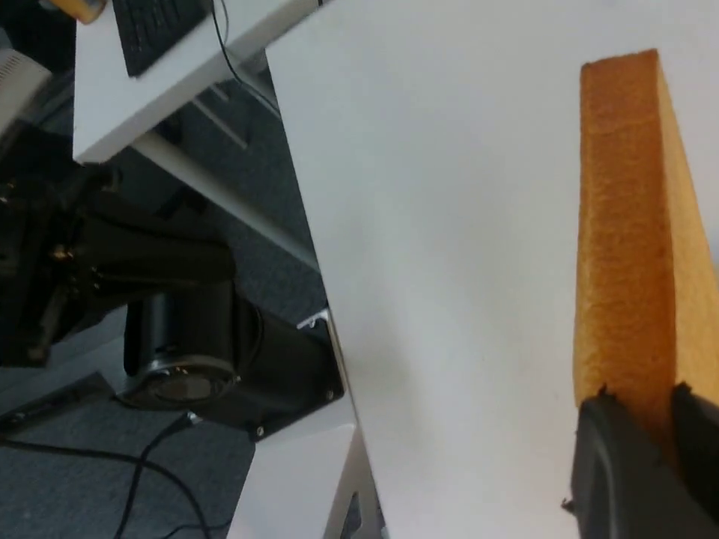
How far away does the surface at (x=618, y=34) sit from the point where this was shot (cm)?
58.0 cm
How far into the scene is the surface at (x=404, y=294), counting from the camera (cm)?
57.4 cm
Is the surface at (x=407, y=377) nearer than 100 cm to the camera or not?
yes
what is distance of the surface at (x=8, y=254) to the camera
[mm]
376 mm
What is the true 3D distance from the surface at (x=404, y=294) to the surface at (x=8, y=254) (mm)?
304 mm
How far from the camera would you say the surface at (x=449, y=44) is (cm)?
69.7 cm
